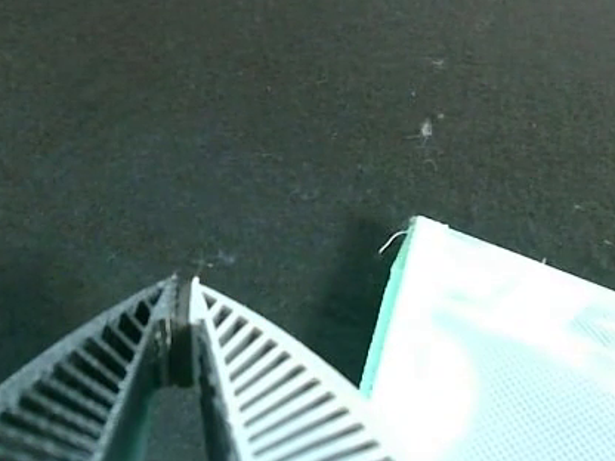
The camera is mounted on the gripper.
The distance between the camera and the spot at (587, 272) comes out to 244 mm.
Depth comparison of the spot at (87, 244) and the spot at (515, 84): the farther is the spot at (515, 84).
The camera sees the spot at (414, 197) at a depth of 242 mm.
